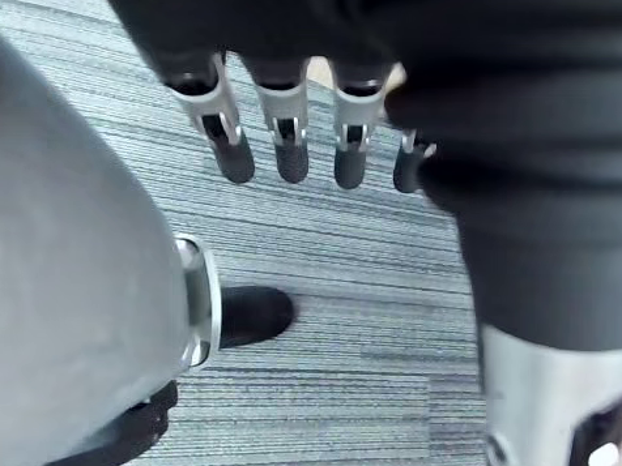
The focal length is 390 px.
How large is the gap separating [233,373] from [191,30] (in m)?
0.43

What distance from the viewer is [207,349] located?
0.496 ft

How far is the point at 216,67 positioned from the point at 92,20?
522 mm

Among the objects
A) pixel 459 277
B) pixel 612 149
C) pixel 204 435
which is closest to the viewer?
pixel 612 149

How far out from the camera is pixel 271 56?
2.84 inches

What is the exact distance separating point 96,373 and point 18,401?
0.01m

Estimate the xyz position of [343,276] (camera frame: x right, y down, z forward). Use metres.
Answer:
(0.041, 0.055, 0.503)

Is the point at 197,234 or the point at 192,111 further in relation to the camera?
the point at 197,234

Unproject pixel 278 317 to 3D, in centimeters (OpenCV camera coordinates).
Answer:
(-3.7, 10.0, 46.1)

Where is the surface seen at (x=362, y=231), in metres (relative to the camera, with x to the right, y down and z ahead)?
(0.069, -0.002, 0.525)

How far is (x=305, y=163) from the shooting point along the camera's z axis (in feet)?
0.55

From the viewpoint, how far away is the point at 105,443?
14.6 centimetres

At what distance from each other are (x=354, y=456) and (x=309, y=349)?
138 millimetres

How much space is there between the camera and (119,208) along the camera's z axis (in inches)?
3.24

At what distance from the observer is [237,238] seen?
486 mm

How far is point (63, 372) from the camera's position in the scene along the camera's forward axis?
70 mm

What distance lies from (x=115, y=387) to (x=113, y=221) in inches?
1.40

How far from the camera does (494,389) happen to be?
0.05 meters

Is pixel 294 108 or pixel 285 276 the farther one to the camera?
pixel 285 276

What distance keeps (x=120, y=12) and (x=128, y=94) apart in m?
0.49

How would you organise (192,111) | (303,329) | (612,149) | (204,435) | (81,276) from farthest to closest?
(303,329) > (204,435) > (192,111) > (81,276) > (612,149)

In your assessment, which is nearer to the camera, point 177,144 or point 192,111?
point 192,111

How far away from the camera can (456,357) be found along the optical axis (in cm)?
50.9
